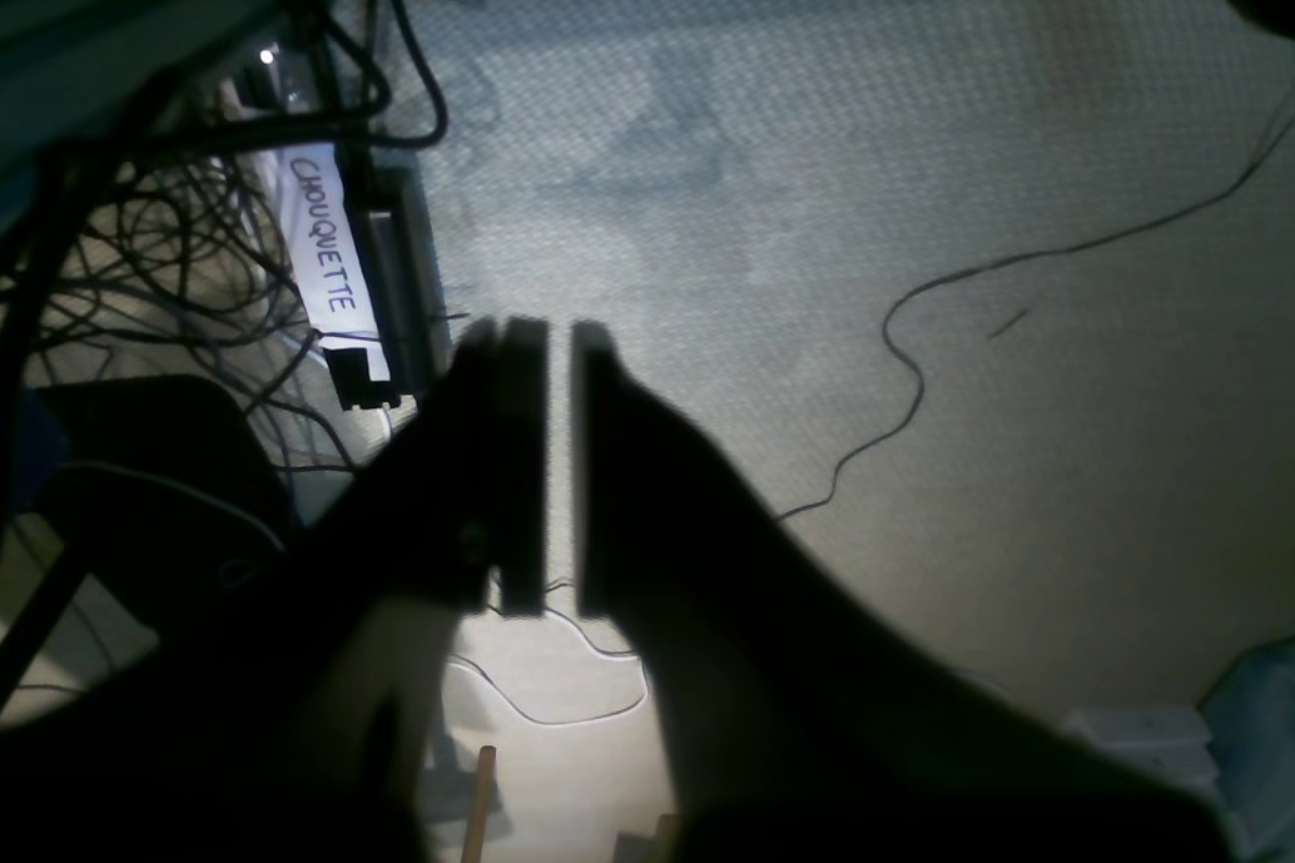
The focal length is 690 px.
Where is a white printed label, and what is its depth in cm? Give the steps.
Pixel: (325, 263)
Edge pixels: (295, 274), (358, 258)
Size in the image = √((358 - 295)² + (274 - 258)²) = 65 px
Physical size ≈ 5.8 cm
Depth = focal length · physical size / size in the image = 690 · 5.8 / 65 = 61.6 cm
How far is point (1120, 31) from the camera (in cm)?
52.3
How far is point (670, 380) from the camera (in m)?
0.714
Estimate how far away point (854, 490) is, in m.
0.819
